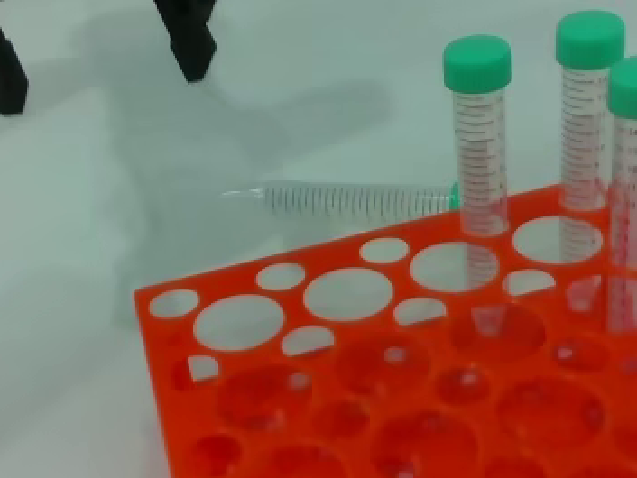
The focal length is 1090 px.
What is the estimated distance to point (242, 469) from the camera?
308mm

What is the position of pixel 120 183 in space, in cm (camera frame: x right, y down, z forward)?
(-10.0, -2.8, 55.3)

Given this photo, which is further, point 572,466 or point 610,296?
point 610,296

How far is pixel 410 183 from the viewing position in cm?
52.6

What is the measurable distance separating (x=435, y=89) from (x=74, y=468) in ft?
0.987

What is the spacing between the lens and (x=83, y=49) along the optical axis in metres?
0.685

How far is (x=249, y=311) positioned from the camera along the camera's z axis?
45.1cm

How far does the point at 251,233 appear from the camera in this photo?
50.6cm

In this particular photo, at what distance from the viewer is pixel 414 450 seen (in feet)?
1.054

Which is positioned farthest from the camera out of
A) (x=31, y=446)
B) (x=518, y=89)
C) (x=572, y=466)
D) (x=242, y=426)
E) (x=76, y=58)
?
(x=76, y=58)

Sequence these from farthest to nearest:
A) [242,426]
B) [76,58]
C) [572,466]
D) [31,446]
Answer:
[76,58]
[31,446]
[242,426]
[572,466]

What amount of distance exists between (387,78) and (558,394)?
322 mm

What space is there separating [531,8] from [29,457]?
41.6 centimetres

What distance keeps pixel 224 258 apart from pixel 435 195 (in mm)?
104

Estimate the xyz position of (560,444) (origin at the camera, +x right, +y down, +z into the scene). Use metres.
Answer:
(0.070, 0.060, 0.318)

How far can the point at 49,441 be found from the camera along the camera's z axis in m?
0.410

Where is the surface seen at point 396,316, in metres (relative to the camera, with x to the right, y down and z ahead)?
(0.027, 0.027, 0.376)

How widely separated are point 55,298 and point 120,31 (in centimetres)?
27.3

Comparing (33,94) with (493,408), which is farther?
(33,94)

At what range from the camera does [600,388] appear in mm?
318

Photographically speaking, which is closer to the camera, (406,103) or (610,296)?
(610,296)

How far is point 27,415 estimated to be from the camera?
42.2cm

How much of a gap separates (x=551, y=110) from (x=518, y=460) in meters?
0.303
